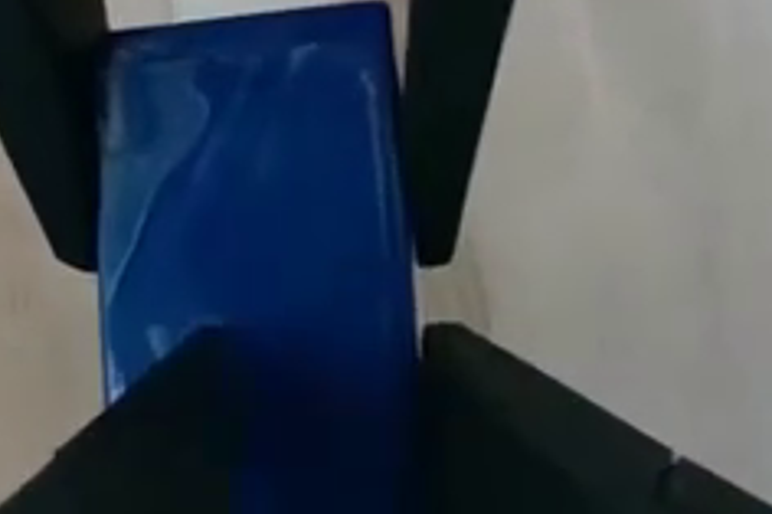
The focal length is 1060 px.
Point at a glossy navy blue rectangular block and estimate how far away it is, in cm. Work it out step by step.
Pixel: (253, 227)
Endpoints: (104, 317), (411, 296)
Span in pixels = sqrt((411 - 104)**2 + (317 - 296)**2) = 308 px
Physical span ~ 3.1 cm
Depth = focal length * physical span / span in pixels = 1060 * 3.1 / 308 = 10.7 cm
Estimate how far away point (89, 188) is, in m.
0.118
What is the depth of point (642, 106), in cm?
21.4
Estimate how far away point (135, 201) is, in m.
0.112
